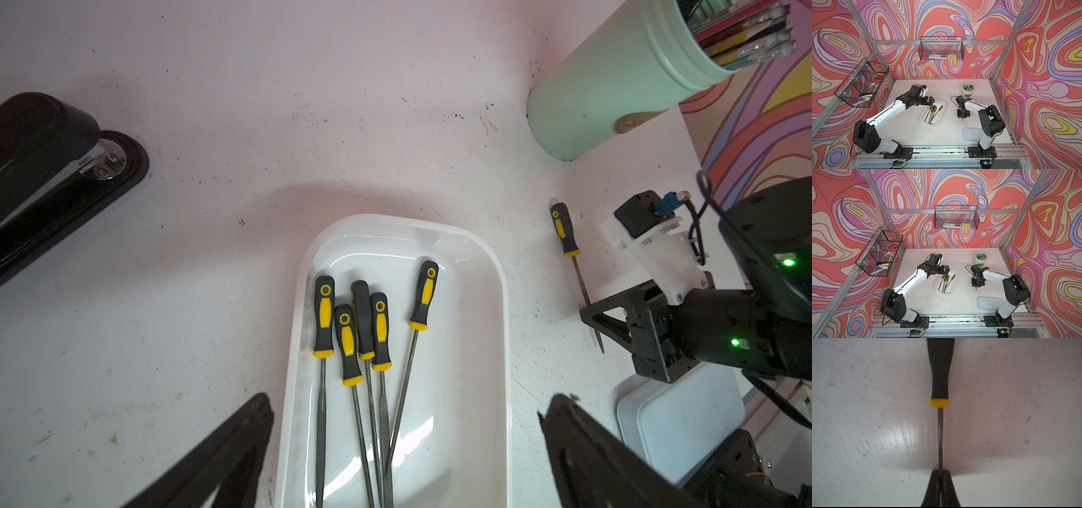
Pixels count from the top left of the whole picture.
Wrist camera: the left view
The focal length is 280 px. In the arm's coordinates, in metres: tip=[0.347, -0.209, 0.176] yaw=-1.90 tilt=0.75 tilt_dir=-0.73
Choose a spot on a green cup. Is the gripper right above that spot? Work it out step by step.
Green cup: at (593, 101)
Going straight down, the gripper lands at: (345, 355)
Gap right in the image ~ 0.237 m
Gap up in the image ~ 0.232 m
Image right, in the arm's axes = (cos(yaw), sin(yaw)) = (cos(-1.90), sin(-1.90)) = (-0.323, -0.946)
Image up, in the arm's axes = (-sin(yaw), cos(yaw)) = (0.946, -0.323)
Move = gap right * image right + gap up * image up = 0.237 * (-0.323, -0.946) + 0.232 * (0.946, -0.323) = (0.143, -0.299) m
Target = tip + move = (0.347, -0.209) + (0.143, -0.299) = (0.490, -0.508) m
Distance to move = sqrt(0.143**2 + (-0.299)**2) = 0.331 m
Lined up (within 0.02 m)? 0.331 >= 0.02, so no
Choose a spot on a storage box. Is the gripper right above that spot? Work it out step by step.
Storage box: at (461, 373)
Going straight down, the gripper lands at: (345, 355)
Gap right in the image ~ 0.113 m
Gap up in the image ~ -0.024 m
Image right, in the arm's axes = (cos(yaw), sin(yaw)) = (cos(-1.90), sin(-1.90)) = (-0.323, -0.946)
Image up, in the arm's axes = (-sin(yaw), cos(yaw)) = (0.946, -0.323)
Move = gap right * image right + gap up * image up = 0.113 * (-0.323, -0.946) + (-0.024) * (0.946, -0.323) = (-0.059, -0.099) m
Target = tip + move = (0.347, -0.209) + (-0.059, -0.099) = (0.288, -0.308) m
Distance to move = sqrt((-0.059)**2 + (-0.099)**2) = 0.115 m
Lined up (within 0.02 m)? 0.115 >= 0.02, so no
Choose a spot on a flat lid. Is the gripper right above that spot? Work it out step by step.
Flat lid: at (677, 413)
Going straight down, the gripper lands at: (345, 355)
Gap right in the image ~ 0.388 m
Gap up in the image ~ -0.080 m
Image right, in the arm's axes = (cos(yaw), sin(yaw)) = (cos(-1.90), sin(-1.90)) = (-0.323, -0.946)
Image up, in the arm's axes = (-sin(yaw), cos(yaw)) = (0.946, -0.323)
Move = gap right * image right + gap up * image up = 0.388 * (-0.323, -0.946) + (-0.080) * (0.946, -0.323) = (-0.201, -0.341) m
Target = tip + move = (0.347, -0.209) + (-0.201, -0.341) = (0.146, -0.550) m
Distance to move = sqrt((-0.201)**2 + (-0.341)**2) = 0.396 m
Lined up (within 0.02 m)? 0.396 >= 0.02, so no
